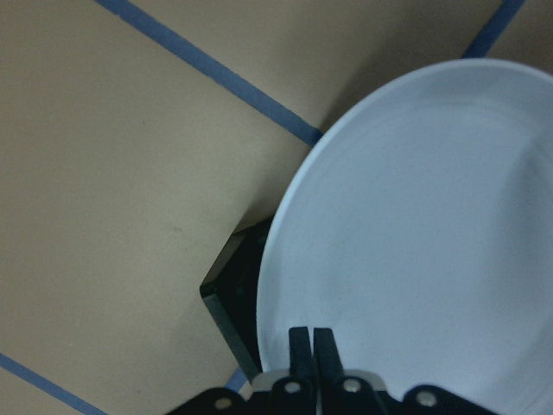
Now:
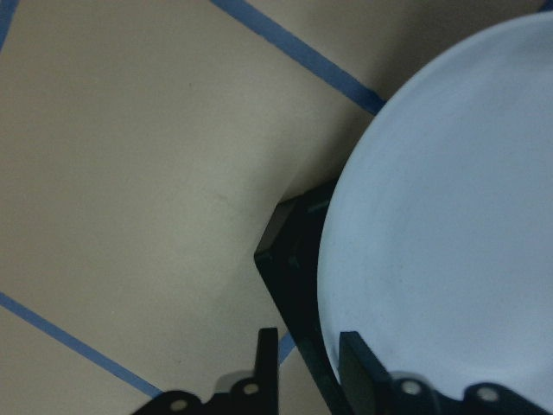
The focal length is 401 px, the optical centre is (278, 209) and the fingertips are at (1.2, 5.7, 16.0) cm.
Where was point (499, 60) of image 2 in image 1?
[417, 102]
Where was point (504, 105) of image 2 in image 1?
[427, 144]
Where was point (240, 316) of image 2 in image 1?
[198, 344]
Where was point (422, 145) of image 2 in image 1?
[356, 181]
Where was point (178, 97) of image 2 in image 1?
[132, 134]
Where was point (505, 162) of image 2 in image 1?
[434, 194]
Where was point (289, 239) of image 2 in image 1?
[235, 270]
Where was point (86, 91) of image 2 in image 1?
[41, 129]
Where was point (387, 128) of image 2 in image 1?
[320, 167]
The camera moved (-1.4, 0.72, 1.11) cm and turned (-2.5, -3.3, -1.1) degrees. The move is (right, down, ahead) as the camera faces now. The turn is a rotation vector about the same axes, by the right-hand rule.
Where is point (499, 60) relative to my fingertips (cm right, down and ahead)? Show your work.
In image 1: (417, 102)
Lens distortion: small
With the camera's turn undone = (417, 102) rotated by (2.5, 3.3, 1.1) degrees = (448, 83)
Parallax in x = 448 - 499 = -51 px
Pixels from centre = 448 - 278 = 170 px
Depth = (focal length * move right - pixels from centre * move ahead) / parallax = (401 * (-1.4) - 170 * 1.11) / (-51) = (-561.4 - 188.7) / (-51) = -750.1 / (-51) = 14.7 cm
Right of the camera = (x - centre x) * depth / focal length = (499 - 278) * 14.7 / 401 = 8.1 cm
Down from the camera = (y - centre y) * depth / focal length = (60 - 209) * 14.7 / 401 = -5.5 cm
From the fingertips = (right, down, depth) - fingertips = (8.1, -5.5, 14.7) - (1.2, 5.7, 16.0) = (6.9, -11.2, -1.3) cm
Would closing now pinch that exact spot? no
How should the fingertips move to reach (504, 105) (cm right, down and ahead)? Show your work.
In image 1: (427, 144)
Lens distortion: small
With the camera's turn undone = (427, 144) rotated by (2.5, 3.3, 1.1) degrees = (457, 127)
Parallax in x = 457 - 504 = -47 px
Pixels from centre = 457 - 278 = 179 px
Depth = (focal length * move right - pixels from centre * move ahead) / parallax = (401 * (-1.4) - 179 * 1.11) / (-47) = (-561.4 - 198.69) / (-47) = -760.09 / (-47) = 16.2 cm
Right of the camera = (x - centre x) * depth / focal length = (504 - 278) * 16.2 / 401 = 9.1 cm
Down from the camera = (y - centre y) * depth / focal length = (105 - 209) * 16.2 / 401 = -4.2 cm
From the fingertips = (right, down, depth) - fingertips = (9.1, -4.2, 16.2) - (1.2, 5.7, 16.0) = (7.9, -9.9, 0.2) cm
Would closing now pinch that exact spot? no
